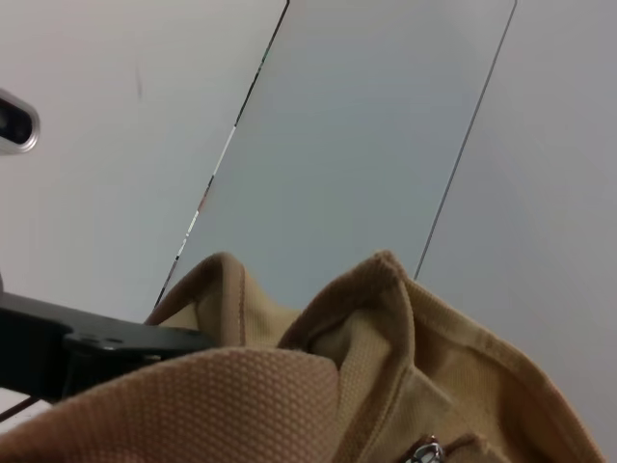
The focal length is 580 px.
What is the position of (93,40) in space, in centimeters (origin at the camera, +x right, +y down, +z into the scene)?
(-27.1, -23.7, 72.3)

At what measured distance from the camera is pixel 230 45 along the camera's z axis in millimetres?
873

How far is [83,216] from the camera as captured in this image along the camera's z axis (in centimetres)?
75.0

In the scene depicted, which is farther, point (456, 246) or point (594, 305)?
point (456, 246)

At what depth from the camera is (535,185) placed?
1.969 ft

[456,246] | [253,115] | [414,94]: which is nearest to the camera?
[456,246]

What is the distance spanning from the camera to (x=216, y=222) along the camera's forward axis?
2.760ft

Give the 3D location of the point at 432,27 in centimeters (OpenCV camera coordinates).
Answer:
(15.0, -26.3, 75.4)

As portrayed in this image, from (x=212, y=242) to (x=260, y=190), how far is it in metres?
0.10

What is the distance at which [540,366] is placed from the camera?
1.746ft

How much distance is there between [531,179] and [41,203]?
562 mm

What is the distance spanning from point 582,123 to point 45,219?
0.62 metres

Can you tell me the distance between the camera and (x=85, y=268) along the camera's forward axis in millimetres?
764

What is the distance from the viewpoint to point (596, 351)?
514mm

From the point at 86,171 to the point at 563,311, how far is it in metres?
0.57

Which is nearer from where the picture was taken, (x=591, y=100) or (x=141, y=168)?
(x=591, y=100)

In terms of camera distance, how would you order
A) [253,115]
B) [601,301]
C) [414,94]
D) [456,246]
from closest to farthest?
[601,301]
[456,246]
[414,94]
[253,115]

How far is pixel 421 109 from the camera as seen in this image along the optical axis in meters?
0.71

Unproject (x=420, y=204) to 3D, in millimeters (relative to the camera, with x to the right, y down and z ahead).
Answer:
(120, -32, 660)

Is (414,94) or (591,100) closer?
(591,100)

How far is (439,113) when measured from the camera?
0.70m

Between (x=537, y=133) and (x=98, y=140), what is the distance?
526mm

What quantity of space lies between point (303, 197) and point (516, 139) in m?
0.27
